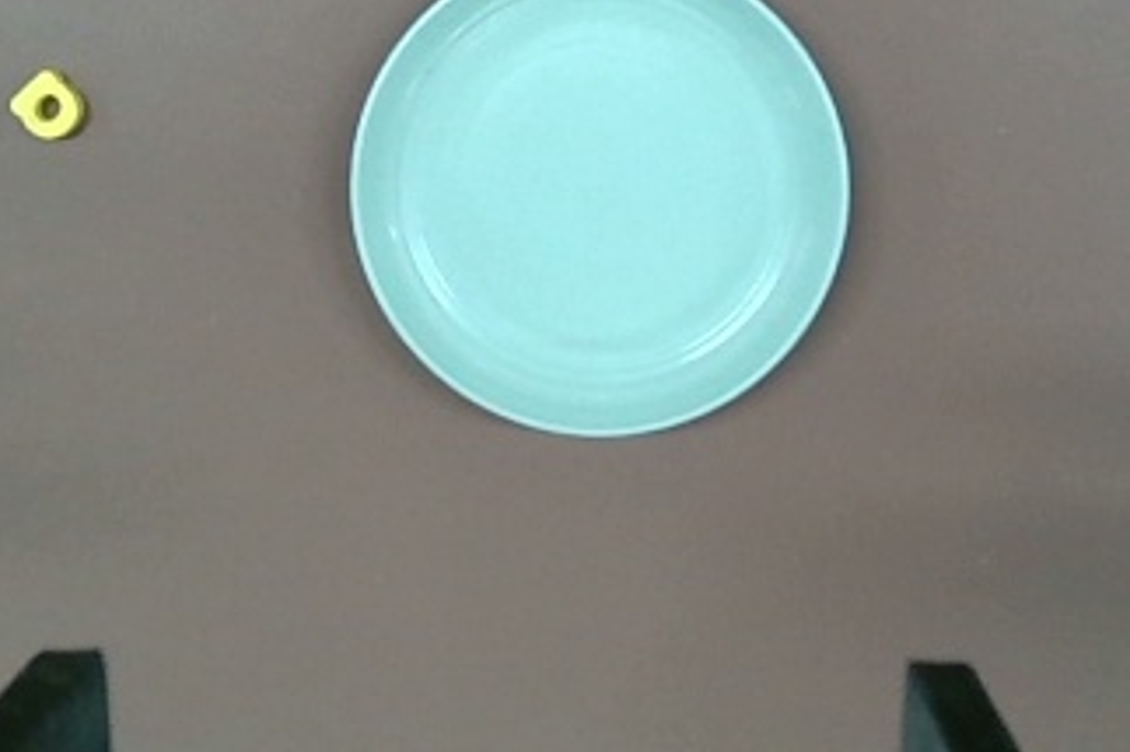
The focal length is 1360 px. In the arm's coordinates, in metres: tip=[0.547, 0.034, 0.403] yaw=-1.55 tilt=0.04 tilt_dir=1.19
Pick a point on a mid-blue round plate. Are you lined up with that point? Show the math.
Mid-blue round plate: pixel (603, 141)
Spot straight below the gripper: (611, 245)
Gap right in the picture ≈ -0.003 m
Gap up in the picture ≈ 0.044 m
Picture right, in the arm's axes = (cos(yaw), sin(yaw)) = (cos(-1.55), sin(-1.55)) = (0.021, -1.000)
Picture up, in the arm's axes = (-sin(yaw), cos(yaw)) = (1.000, 0.021)
Move = gap right * picture right + gap up * picture up = -0.003 * (0.021, -1.000) + 0.044 * (1.000, 0.021) = (0.044, 0.004) m
New position = tip + move = (0.547, 0.034) + (0.044, 0.004) = (0.591, 0.038) m
Distance to move = sqrt(0.044^2 + 0.004^2) = 0.044 m
Lined up (within 0.02 m)? 0.044 >= 0.02, so no
